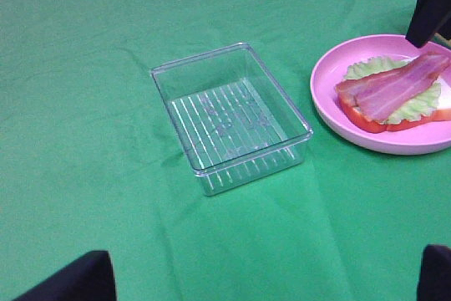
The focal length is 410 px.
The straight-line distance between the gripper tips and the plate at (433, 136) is 0.413 m.
